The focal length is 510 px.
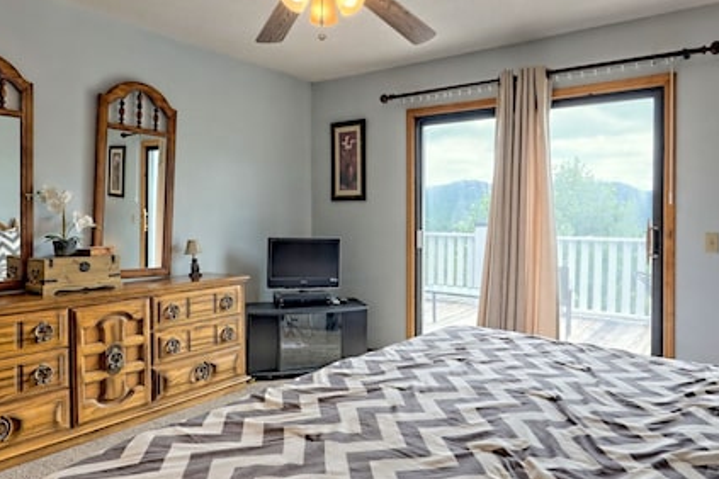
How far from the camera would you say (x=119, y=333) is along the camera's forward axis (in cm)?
311

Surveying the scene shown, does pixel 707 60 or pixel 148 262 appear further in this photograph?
pixel 148 262

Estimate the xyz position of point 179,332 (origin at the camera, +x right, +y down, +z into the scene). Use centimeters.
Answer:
(-111, 58, 340)

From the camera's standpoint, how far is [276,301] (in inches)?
162

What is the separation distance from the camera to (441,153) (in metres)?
4.15

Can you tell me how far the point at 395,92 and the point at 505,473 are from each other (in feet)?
11.5

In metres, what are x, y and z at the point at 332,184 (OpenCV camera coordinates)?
(-0.22, -0.50, 4.66)

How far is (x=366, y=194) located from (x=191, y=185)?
138 cm

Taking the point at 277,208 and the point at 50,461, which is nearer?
the point at 50,461

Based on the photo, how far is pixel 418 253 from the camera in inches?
164

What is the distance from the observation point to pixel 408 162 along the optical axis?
415cm

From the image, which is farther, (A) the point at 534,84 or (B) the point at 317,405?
(A) the point at 534,84

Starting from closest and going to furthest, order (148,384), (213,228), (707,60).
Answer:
(707,60) < (148,384) < (213,228)

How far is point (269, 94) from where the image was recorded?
4.44m

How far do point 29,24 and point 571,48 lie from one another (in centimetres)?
326

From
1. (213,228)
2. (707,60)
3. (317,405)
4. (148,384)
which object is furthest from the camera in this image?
(213,228)

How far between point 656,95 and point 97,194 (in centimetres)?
357

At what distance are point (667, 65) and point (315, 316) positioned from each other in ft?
9.81

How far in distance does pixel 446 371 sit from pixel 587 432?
626 mm

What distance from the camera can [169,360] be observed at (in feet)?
11.0

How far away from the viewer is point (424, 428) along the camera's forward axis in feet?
4.69

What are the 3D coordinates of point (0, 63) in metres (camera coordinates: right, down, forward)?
(-1.92, -0.96, 3.01)

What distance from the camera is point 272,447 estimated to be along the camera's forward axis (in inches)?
52.5
